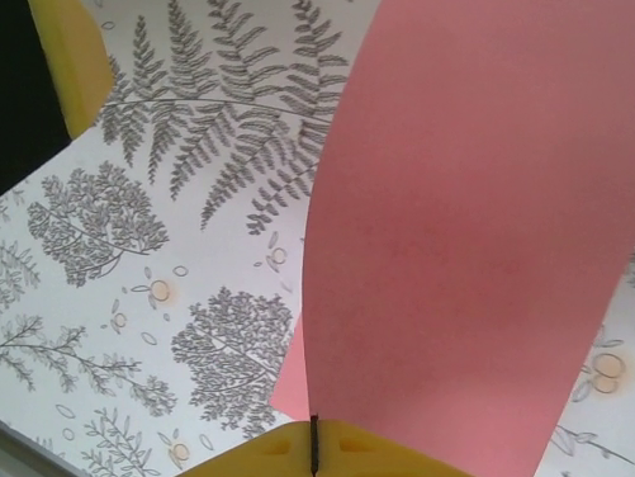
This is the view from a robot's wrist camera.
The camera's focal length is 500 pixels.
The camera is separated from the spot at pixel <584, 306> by 163 mm.
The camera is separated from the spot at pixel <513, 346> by 167 mm.
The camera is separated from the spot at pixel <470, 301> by 170 mm.
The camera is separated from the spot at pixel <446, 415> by 171 mm.
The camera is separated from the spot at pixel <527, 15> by 163 mm.
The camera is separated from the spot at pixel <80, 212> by 222 mm.
